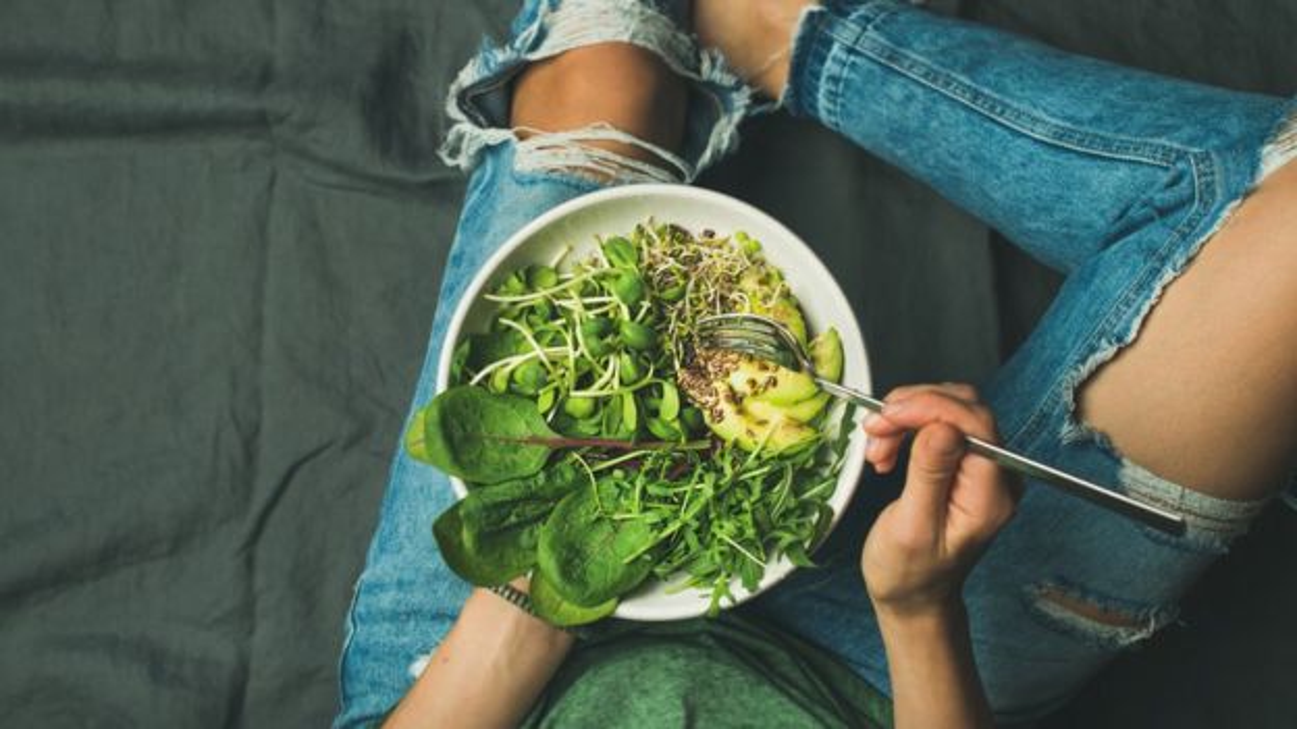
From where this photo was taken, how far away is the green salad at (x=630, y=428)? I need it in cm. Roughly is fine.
57 cm.

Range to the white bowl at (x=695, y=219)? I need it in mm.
608 mm.

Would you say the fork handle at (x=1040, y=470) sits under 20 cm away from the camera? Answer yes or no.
No.

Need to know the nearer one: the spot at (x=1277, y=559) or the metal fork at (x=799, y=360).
The metal fork at (x=799, y=360).

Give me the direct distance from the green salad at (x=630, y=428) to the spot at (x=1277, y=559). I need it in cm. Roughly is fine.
39 cm.

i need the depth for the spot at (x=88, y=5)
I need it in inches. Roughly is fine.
32 in.

